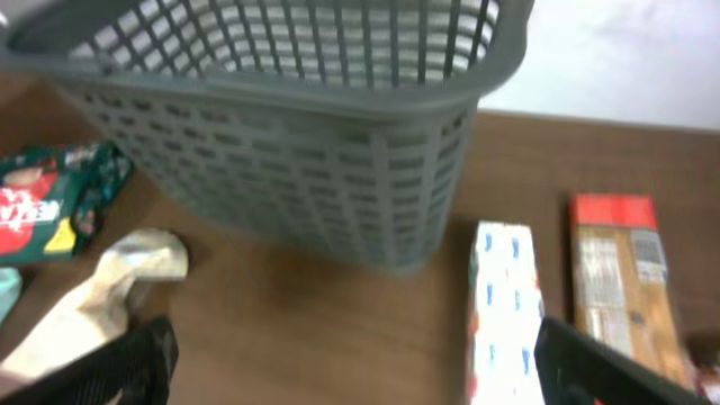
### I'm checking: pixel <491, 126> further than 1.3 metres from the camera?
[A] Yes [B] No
B

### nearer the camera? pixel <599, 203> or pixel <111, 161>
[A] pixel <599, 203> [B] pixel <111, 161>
A

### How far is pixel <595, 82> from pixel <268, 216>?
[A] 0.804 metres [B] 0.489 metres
B

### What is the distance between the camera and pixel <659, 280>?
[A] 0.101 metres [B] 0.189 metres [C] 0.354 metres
C

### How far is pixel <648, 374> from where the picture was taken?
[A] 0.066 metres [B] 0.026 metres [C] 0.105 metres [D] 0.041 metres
A

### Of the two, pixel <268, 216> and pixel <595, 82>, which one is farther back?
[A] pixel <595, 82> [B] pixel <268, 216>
A

